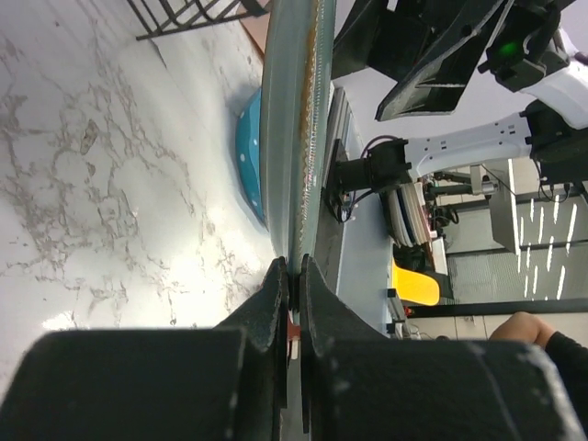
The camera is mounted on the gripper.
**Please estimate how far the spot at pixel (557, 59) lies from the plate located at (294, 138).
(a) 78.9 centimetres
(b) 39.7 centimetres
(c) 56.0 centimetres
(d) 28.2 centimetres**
(b) 39.7 centimetres

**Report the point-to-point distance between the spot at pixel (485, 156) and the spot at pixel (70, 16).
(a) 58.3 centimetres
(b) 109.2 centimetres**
(a) 58.3 centimetres

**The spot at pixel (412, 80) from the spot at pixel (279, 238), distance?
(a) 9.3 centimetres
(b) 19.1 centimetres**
(b) 19.1 centimetres

